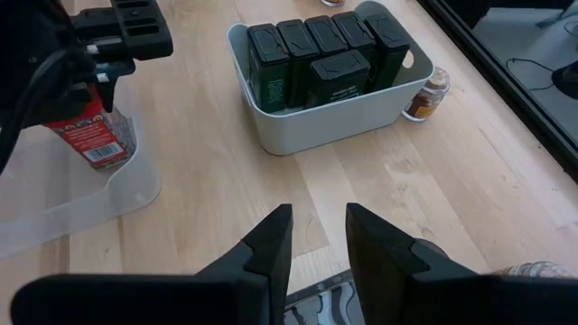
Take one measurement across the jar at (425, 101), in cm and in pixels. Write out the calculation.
True size ≈ 6.4 cm
Opposite edges: (412, 120), (447, 73)
Size in the image = sqrt((447 - 412)^2 + (120 - 73)^2) = 59 px
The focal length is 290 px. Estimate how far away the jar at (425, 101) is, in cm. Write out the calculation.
Depth = focal length * true size / size in the image = 290 * 6.4 / 59 = 31.5 cm
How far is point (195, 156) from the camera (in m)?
0.326
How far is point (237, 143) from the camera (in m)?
0.338
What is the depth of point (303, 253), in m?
0.281
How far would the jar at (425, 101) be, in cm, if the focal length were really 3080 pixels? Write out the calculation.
Depth = focal length * true size / size in the image = 3080 * 6.4 / 59 = 334.1 cm
